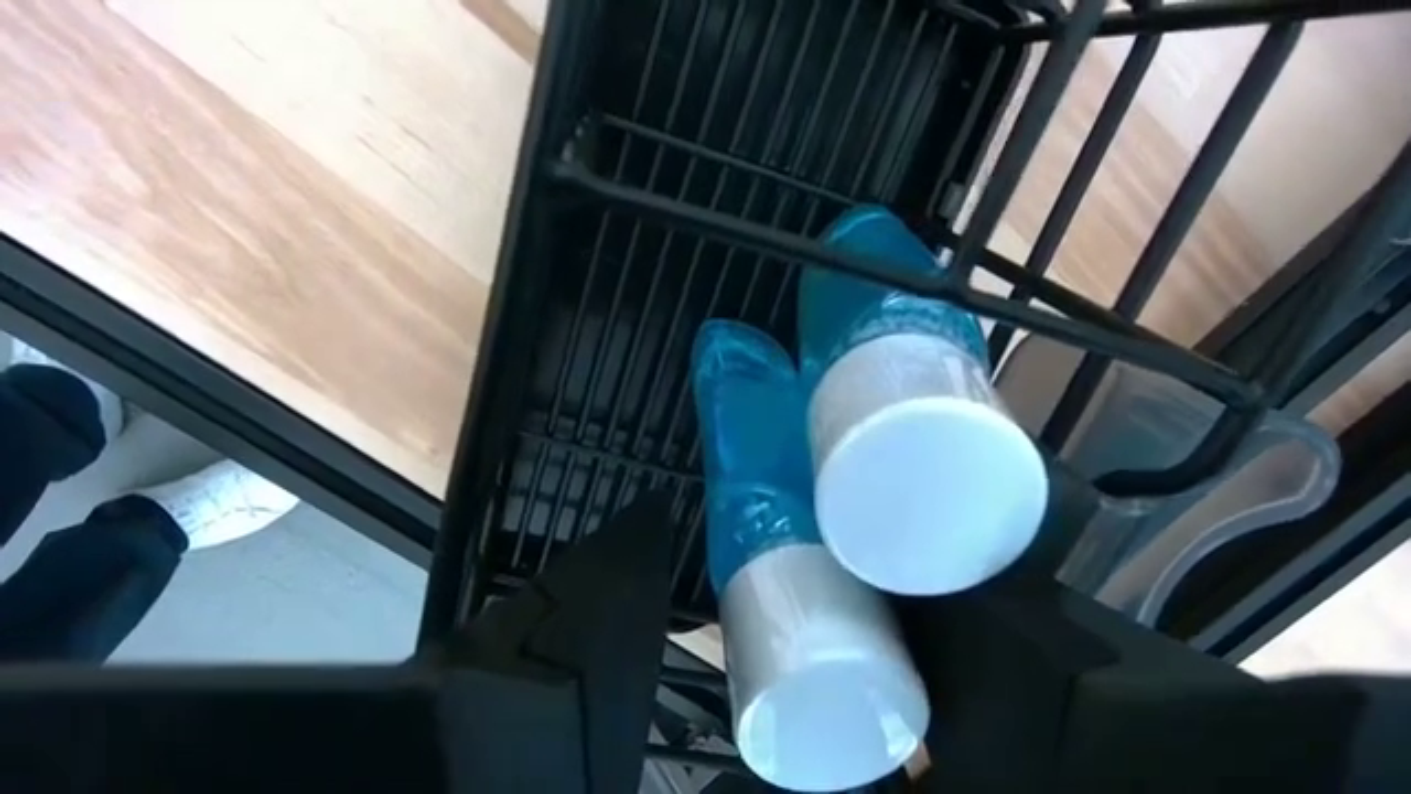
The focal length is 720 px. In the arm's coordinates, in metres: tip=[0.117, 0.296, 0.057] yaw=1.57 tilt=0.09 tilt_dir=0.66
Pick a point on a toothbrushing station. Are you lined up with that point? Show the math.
Toothbrushing station: at (660, 287)
Where the gripper would land: (776, 521)
Error right in the picture ≈ -0.018 m
Error up in the picture ≈ 0.019 m
Picture right, in the arm's axes = (cos(yaw), sin(yaw)) = (cos(1.57), sin(1.57)) = (0.001, 1.000)
Picture up, in the arm's axes = (-sin(yaw), cos(yaw)) = (-1.000, 0.001)
Move = error right × picture right + error up × picture up = -0.018 × (0.001, 1.000) + 0.019 × (-1.000, 0.001) = (-0.019, -0.018) m
Goal = tip + move = (0.117, 0.296) + (-0.019, -0.018) = (0.098, 0.278) m
Distance to move = √((-0.019)² + (-0.018)²) = 0.026 m
Lined up (within 0.02 m)? 0.026 ≥ 0.02, so no
